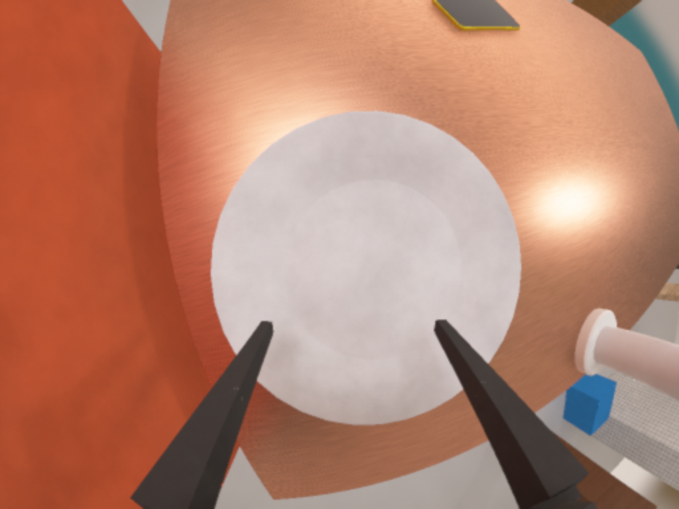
I'd like to know the distance between the phone seen at 476,15 and the plate seen at 365,264. 367 mm.
Where along the depth axis is pixel 537,60, counting from the camera? 227 mm.
What's the straight distance from pixel 432,374 over to pixel 537,60? 433 mm.
how far away is the phone seen at 476,15 from the camera in this shot 214 mm.
